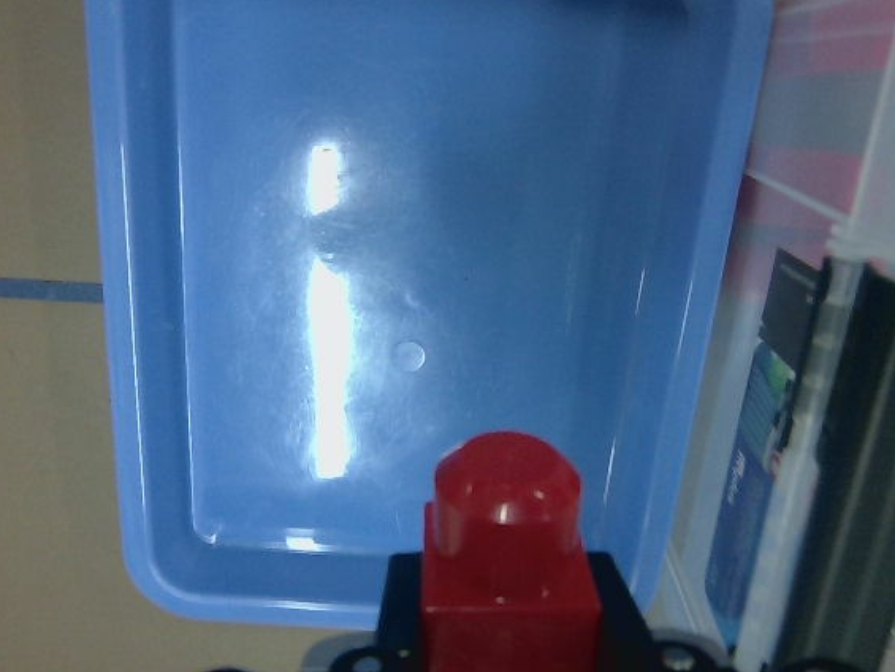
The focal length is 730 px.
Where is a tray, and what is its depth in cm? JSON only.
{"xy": [409, 187], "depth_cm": 32.8}
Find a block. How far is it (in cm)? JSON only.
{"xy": [501, 577], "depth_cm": 12.7}
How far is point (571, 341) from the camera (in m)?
0.352
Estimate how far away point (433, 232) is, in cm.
33.5
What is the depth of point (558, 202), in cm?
33.1
